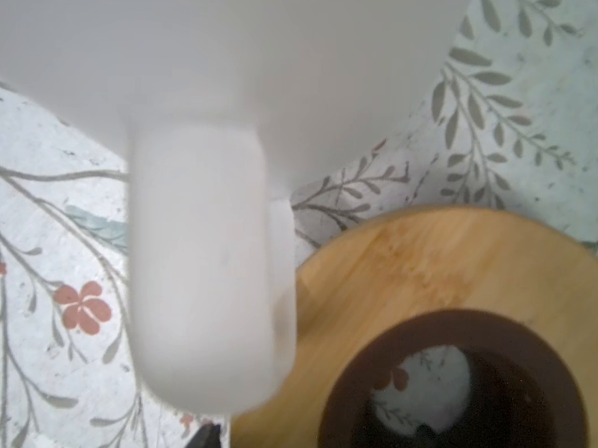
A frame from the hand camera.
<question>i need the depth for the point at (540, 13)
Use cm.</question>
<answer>9.8 centimetres.</answer>
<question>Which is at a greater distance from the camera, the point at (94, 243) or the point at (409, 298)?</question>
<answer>The point at (94, 243).</answer>
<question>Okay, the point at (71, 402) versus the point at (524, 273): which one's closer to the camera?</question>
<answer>The point at (524, 273).</answer>
